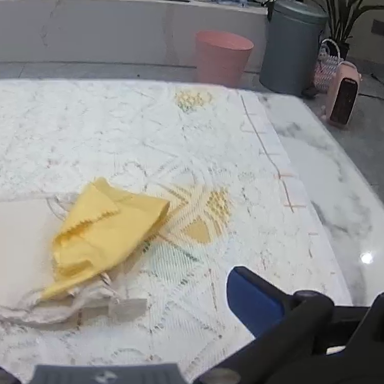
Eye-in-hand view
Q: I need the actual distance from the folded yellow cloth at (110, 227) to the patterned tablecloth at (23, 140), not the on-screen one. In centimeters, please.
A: 18.4
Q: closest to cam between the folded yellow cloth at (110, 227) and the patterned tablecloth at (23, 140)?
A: folded yellow cloth
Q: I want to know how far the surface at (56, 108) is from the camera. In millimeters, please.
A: 441
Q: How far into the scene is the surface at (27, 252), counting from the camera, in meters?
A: 0.267
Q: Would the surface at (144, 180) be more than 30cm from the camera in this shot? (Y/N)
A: Y
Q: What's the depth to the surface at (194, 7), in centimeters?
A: 149.7
